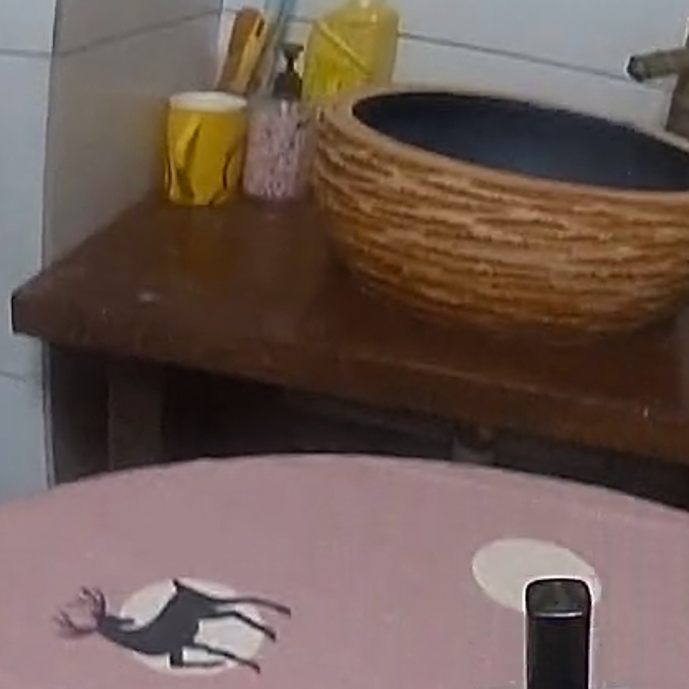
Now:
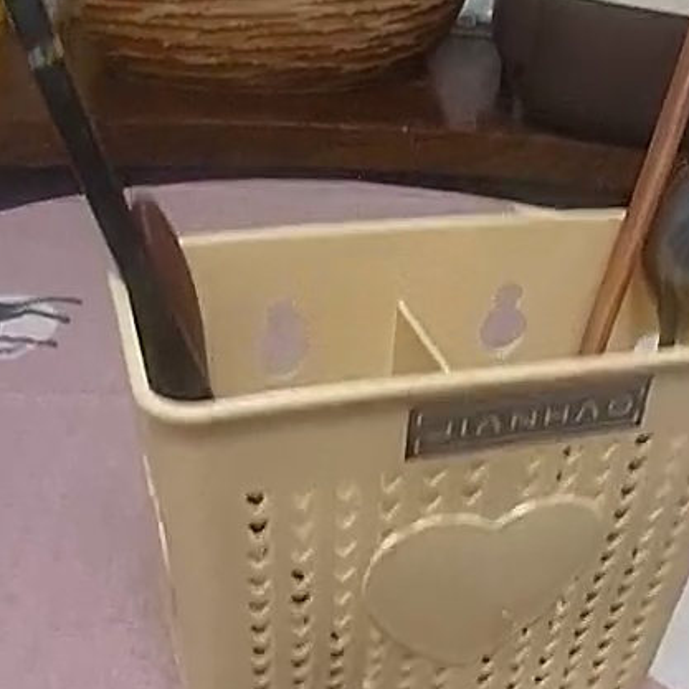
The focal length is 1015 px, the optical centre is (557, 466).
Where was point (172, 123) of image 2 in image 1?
[403, 366]
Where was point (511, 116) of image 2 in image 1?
out of view
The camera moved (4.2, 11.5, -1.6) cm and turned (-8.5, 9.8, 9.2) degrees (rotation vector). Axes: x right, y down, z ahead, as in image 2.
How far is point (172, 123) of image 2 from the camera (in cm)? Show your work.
In image 1: (403, 366)
Lens distortion: too large to triangulate
Estimated depth ≈ 71.7 cm
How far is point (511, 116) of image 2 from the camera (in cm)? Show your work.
In image 1: out of view, so can't triangulate
Estimated depth ≈ 82.4 cm
